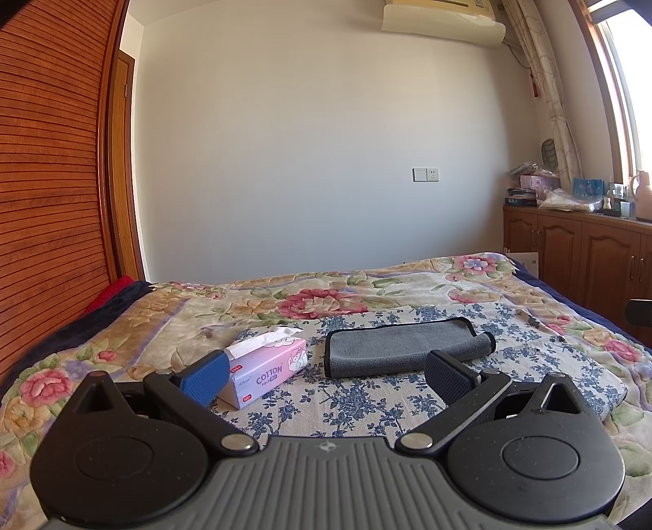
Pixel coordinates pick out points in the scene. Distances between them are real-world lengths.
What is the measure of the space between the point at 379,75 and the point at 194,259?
1688 millimetres

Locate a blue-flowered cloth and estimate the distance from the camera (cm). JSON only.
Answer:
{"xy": [367, 404], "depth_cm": 39.3}

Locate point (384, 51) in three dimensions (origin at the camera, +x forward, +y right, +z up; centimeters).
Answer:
(151.9, 35.6, 148.7)

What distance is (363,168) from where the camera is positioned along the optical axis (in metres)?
1.74

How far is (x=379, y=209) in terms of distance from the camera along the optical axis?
181.0 centimetres

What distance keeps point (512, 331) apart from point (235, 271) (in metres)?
1.67

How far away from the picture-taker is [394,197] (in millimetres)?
1790

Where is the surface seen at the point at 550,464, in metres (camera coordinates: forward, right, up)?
(0.043, 0.047, -0.039)

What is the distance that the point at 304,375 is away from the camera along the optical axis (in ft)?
1.59

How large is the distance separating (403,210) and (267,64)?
1.29 meters

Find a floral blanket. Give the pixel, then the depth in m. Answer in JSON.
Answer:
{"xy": [326, 298], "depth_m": 0.931}

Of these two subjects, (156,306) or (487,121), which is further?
(487,121)

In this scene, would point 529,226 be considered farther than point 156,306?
Yes

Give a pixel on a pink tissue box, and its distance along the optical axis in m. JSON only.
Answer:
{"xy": [265, 367], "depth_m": 0.423}

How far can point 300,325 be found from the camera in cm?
69.6

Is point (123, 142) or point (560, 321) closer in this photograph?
point (560, 321)

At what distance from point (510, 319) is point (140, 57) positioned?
2.63 meters

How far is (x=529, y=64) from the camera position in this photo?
1.44 meters

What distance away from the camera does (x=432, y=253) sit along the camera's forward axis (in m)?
1.89

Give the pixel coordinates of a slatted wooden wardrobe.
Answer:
(49, 184)

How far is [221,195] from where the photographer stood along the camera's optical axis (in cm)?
175.0
